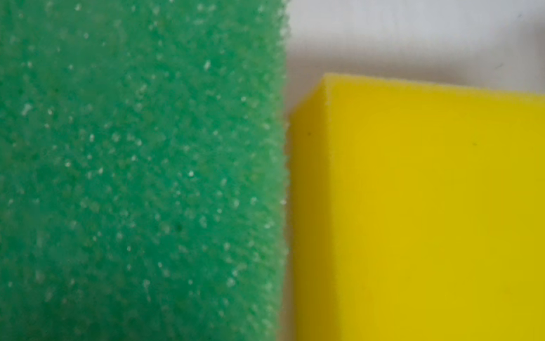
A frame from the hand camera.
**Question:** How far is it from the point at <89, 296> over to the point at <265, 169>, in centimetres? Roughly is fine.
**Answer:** 4 centimetres

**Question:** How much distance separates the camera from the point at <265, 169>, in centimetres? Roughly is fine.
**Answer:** 10 centimetres

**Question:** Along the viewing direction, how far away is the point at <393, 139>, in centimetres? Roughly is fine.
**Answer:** 13 centimetres

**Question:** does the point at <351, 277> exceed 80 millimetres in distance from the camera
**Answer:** yes

